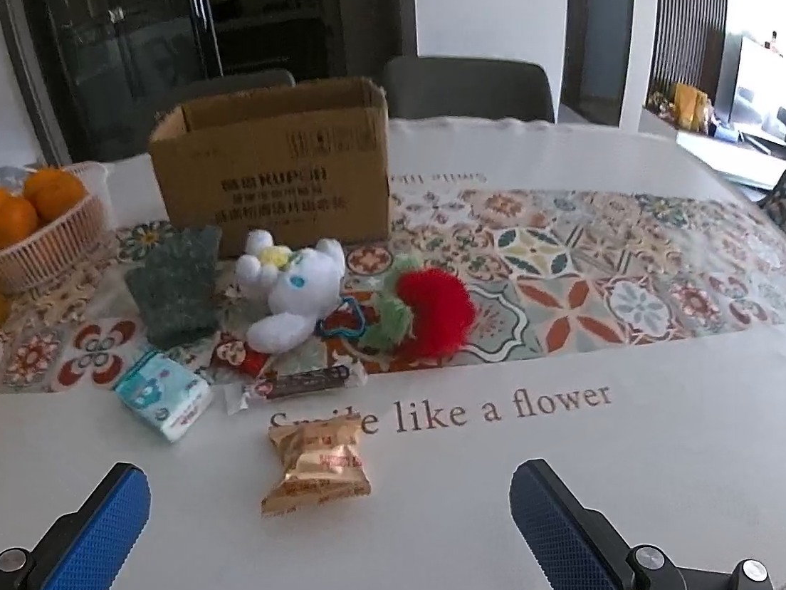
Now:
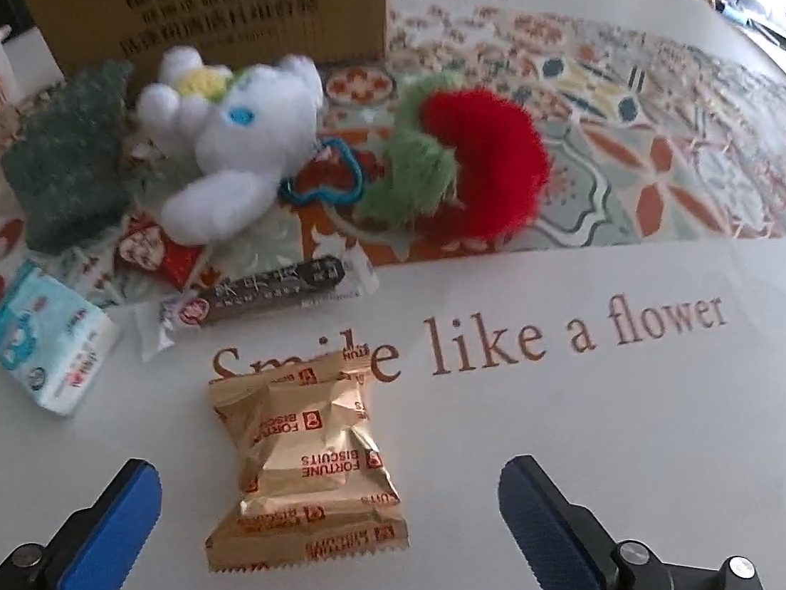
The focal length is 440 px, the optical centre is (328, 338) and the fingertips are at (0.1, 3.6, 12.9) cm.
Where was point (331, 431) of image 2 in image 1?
[335, 446]
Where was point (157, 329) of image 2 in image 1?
[239, 398]
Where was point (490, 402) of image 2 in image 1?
[429, 447]
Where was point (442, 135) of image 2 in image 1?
[405, 298]
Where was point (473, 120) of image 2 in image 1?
[426, 289]
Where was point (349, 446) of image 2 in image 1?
[344, 454]
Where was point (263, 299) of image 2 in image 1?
[303, 385]
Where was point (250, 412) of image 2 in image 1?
[291, 439]
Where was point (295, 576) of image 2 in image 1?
[312, 515]
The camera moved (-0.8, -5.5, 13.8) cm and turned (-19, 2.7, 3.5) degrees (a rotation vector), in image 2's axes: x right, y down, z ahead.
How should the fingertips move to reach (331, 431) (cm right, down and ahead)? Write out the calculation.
In image 1: (335, 446)
Lens distortion: small
With the camera's turn undone = (335, 446) rotated by (19, -2.7, -3.5) degrees = (316, 298)
Parallax in y = 298 - 431 = -133 px
Pixels from centre = 298 - 338 = -40 px
Depth = (focal length * move down - pixels from centre * move ahead) / parallax = (440 * (-5.5) - (-40) * 13.8) / (-133) = (-2420 - (-552)) / (-133) = -1868 / (-133) = 14.0 cm
Right of the camera = (x - centre x) * depth / focal length = (331 - 328) * 14.0 / 440 = 0.1 cm
Down from the camera = (y - centre y) * depth / focal length = (431 - 338) * 14.0 / 440 = 3.0 cm
From the fingertips = (right, down, depth) - fingertips = (0.1, 3.0, 14.0) - (0.1, 3.6, 12.9) = (0.0, -0.6, 1.1) cm
If I closed now, would that point be between the fingertips? maybe
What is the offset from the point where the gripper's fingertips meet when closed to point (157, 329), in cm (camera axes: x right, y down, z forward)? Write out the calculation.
In image 1: (239, 398)
Lens distortion: small
With the camera's turn undone = (239, 398) rotated by (19, -2.7, -3.5) degrees = (216, 257)
Parallax in y = 257 - 329 = -72 px
Pixels from centre = 257 - 338 = -81 px
Depth = (focal length * move down - pixels from centre * move ahead) / parallax = (440 * (-5.5) - (-81) * 13.8) / (-72) = (-2420 - (-1117.8)) / (-72) = -1302.2 / (-72) = 18.1 cm
Right of the camera ≈ -7.4 cm
Down from the camera ≈ -0.4 cm
From the fingertips = (right, down, depth) - fingertips = (-7.4, -0.4, 18.1) - (0.1, 3.6, 12.9) = (-7.5, -4.0, 5.2) cm
If I closed now, would that point be between the fingertips? no
